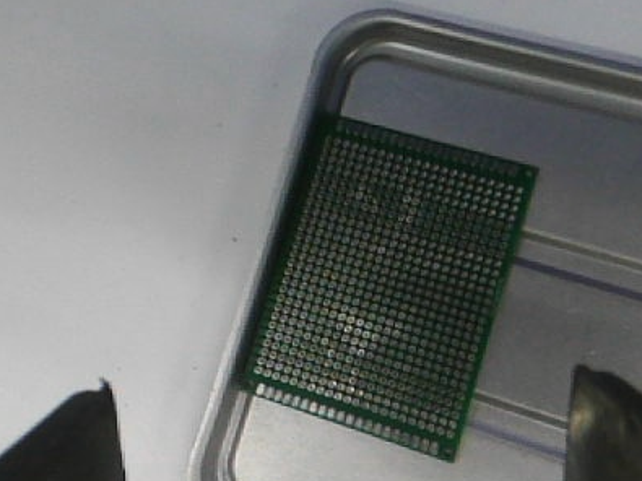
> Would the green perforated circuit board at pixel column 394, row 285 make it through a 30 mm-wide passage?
no
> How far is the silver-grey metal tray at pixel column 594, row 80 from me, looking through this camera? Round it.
21 cm.
